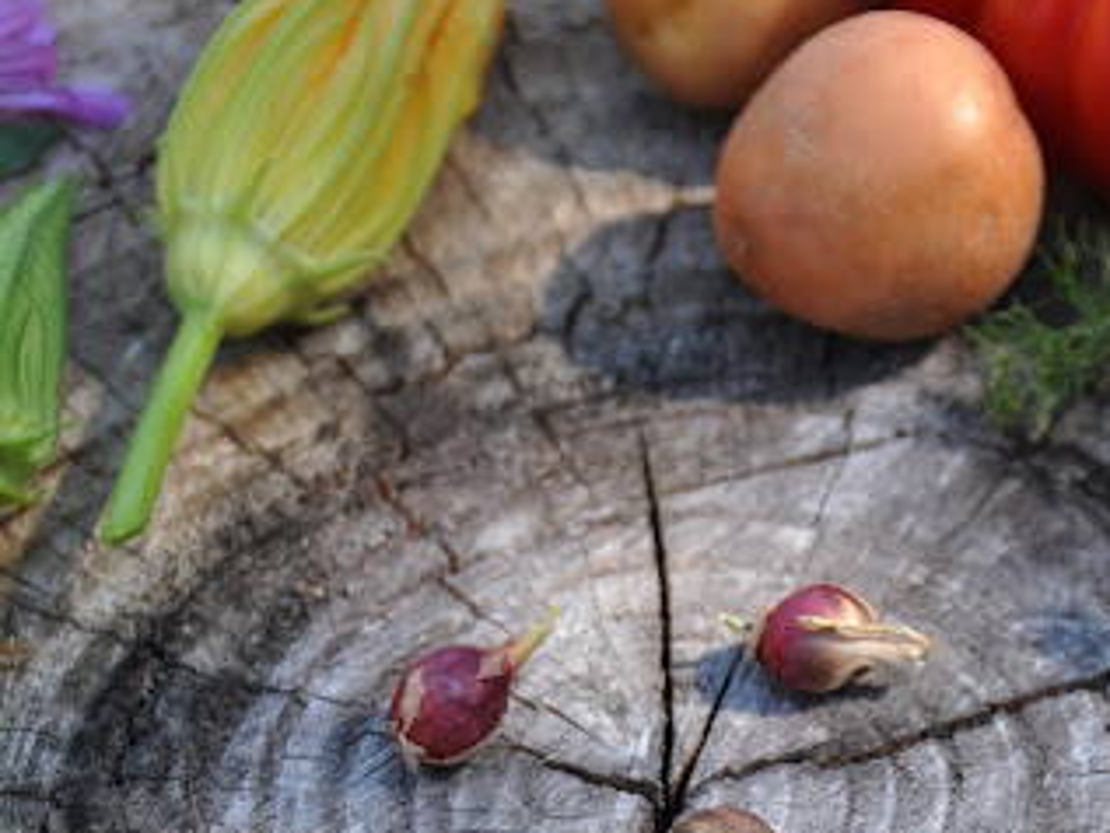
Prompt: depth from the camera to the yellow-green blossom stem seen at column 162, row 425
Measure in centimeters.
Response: about 43.2 centimeters

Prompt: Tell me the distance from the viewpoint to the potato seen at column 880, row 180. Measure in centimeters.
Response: about 43.8 centimeters

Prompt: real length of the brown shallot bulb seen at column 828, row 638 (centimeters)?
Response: about 2.6 centimeters

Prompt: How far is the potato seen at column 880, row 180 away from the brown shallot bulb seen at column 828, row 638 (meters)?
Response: about 0.068 meters

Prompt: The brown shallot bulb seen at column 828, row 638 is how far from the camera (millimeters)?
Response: about 414 millimeters

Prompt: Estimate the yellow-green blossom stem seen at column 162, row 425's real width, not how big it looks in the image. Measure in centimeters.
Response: about 0.5 centimeters

